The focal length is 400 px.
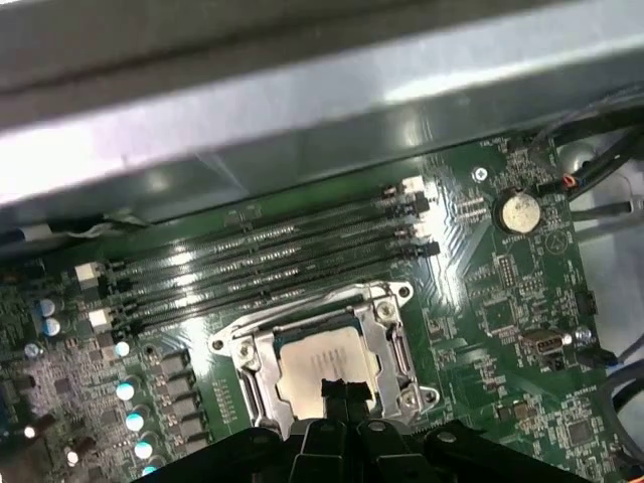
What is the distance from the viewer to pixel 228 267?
192 millimetres

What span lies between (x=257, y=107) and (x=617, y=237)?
0.833 ft

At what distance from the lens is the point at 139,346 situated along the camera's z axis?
0.191 m

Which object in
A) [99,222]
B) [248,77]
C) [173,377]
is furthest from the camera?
[173,377]

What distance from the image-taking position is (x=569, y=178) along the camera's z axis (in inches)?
7.49

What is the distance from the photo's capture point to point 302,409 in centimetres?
19.3

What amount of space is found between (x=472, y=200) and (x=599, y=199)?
0.086 m

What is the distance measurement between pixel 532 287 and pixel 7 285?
0.852ft

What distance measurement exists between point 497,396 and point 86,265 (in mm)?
210

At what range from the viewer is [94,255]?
18.8cm

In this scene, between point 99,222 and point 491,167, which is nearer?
point 99,222

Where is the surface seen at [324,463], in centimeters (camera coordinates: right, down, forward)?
(0.1, 4.8, 8.8)

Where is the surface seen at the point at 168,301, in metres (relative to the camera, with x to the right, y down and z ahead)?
(-0.074, 0.026, 0.190)

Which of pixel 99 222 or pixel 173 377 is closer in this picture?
pixel 99 222

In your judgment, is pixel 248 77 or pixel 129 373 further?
pixel 129 373

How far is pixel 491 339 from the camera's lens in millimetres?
207

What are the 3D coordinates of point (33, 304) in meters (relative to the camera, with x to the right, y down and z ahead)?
(-0.137, 0.027, 0.187)

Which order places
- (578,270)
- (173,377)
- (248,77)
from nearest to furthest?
(248,77), (173,377), (578,270)

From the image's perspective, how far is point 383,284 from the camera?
19.6 cm

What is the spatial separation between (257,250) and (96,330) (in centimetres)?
7.8

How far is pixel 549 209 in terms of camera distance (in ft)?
0.678

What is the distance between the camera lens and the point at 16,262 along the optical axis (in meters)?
0.185
